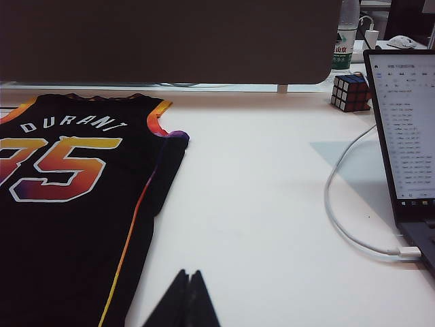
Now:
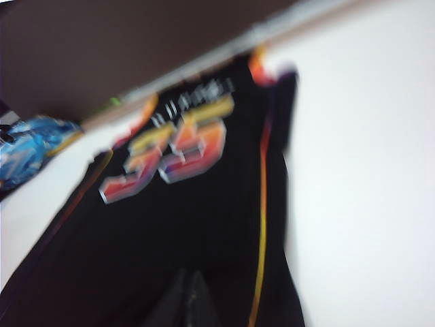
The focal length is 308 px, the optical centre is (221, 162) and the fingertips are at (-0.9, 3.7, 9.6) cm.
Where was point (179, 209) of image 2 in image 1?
[22, 235]
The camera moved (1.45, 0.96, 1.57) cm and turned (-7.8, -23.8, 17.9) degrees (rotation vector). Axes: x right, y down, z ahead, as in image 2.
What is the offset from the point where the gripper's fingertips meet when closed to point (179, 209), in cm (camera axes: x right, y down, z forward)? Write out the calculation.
Match in image 1: (22, 235)
Lens distortion: small, but the shift is too small to rely on once the turn is undone
Estimated depth ≈ 34.7 cm
Right of the camera = (x - centre x) · depth / focal length = (179 - 221) · 34.7 / 308 = -4.7 cm
Down from the camera = (y - centre y) · depth / focal length = (209 - 162) · 34.7 / 308 = 5.3 cm
Offset = (right, down, depth) - fingertips = (-4.7, 5.3, 34.7) - (-0.9, 3.7, 9.6) = (-3.8, 1.6, 25.1) cm
Is that point where the fingertips would close? no
